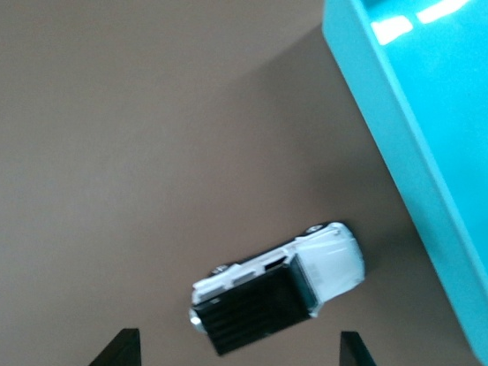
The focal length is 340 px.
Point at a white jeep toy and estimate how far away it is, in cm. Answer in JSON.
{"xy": [281, 293], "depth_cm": 22.7}
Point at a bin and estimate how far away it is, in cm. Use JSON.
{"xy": [440, 150], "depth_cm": 25.3}
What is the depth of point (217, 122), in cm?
25.5
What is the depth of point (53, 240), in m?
0.271
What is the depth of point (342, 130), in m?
0.253
